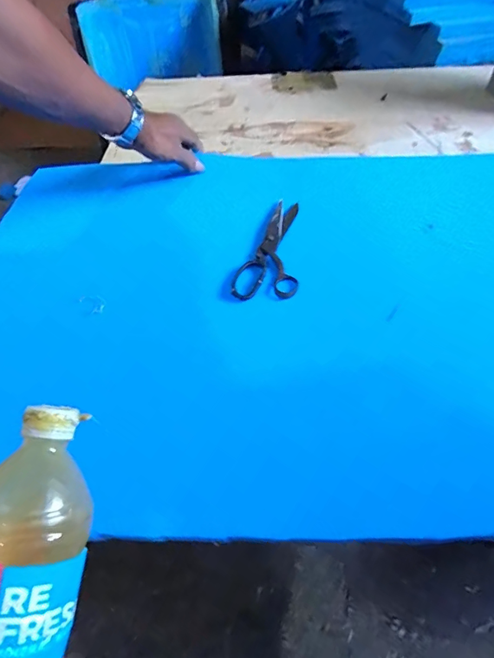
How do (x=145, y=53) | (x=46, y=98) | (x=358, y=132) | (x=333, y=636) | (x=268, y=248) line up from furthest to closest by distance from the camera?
1. (x=145, y=53)
2. (x=358, y=132)
3. (x=333, y=636)
4. (x=268, y=248)
5. (x=46, y=98)

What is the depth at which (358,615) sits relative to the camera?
73.7 cm

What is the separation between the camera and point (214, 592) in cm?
77.4

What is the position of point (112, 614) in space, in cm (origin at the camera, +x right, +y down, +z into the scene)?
(-23.4, 49.8, 75.0)

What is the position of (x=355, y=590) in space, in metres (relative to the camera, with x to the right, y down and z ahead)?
(0.191, 0.462, 0.761)

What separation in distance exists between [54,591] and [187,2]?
153.3 cm

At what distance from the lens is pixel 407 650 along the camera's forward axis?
705 mm

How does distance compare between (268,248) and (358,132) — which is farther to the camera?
(358,132)

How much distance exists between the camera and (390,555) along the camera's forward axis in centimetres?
79.0

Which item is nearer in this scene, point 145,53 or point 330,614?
point 330,614

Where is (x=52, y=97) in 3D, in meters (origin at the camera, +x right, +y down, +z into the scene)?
(-0.194, -0.230, 0.429)

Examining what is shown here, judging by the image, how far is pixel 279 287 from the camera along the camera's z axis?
1.622 feet

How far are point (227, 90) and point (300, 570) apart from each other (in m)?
0.982

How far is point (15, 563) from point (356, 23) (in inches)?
54.82

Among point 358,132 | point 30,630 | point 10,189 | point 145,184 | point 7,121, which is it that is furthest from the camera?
point 7,121

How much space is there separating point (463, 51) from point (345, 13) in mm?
383

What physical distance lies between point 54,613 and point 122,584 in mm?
613

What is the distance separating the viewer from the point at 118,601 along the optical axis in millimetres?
763

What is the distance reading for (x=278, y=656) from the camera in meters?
0.706

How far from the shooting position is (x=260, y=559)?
807 mm

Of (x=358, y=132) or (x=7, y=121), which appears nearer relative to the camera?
(x=358, y=132)

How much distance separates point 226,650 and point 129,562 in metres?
0.225

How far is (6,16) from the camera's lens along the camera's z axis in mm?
359
